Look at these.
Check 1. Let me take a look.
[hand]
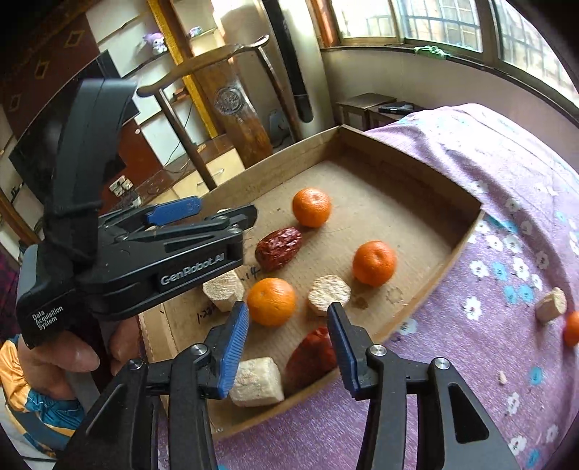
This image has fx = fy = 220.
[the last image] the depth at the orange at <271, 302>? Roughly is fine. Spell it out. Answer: one hundred forty-seven millimetres
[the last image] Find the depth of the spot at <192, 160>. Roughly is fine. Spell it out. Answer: six hundred four millimetres
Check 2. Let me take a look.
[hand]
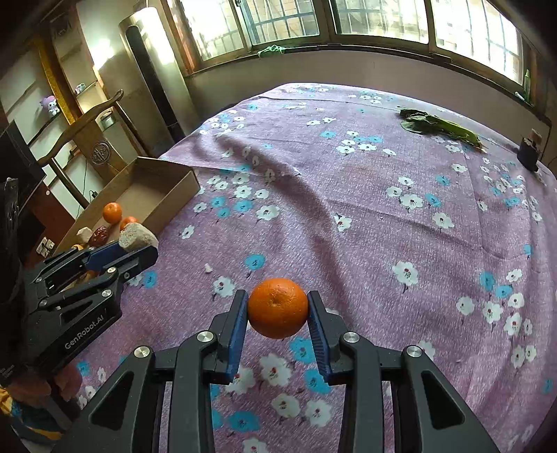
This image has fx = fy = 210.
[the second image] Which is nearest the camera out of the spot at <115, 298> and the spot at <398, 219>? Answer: the spot at <115, 298>
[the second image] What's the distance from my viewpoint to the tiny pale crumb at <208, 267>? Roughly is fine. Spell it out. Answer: two hundred eight millimetres
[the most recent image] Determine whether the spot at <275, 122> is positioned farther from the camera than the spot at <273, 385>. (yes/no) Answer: yes
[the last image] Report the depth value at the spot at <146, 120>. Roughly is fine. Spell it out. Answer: one thousand five hundred fifty-six millimetres
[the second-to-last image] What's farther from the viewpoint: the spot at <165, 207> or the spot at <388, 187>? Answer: the spot at <388, 187>
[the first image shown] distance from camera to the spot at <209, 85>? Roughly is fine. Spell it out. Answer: five hundred nineteen millimetres
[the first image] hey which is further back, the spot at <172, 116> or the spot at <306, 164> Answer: the spot at <172, 116>
